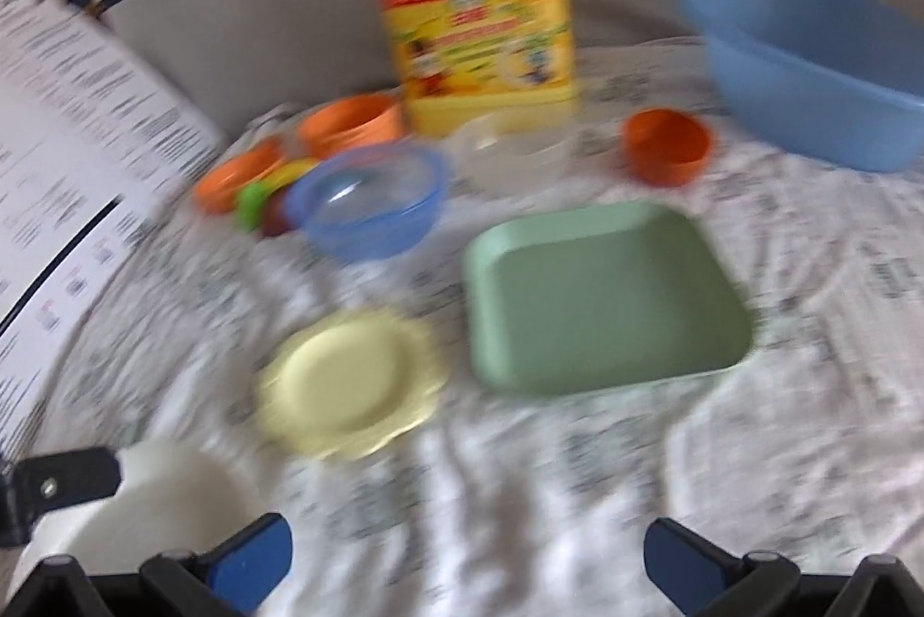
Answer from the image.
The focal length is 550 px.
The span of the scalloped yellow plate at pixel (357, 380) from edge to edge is 0.099 m.
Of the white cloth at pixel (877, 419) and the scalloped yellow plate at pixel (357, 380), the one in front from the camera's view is the white cloth.
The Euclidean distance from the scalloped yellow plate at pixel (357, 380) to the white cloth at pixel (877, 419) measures 0.263 m.
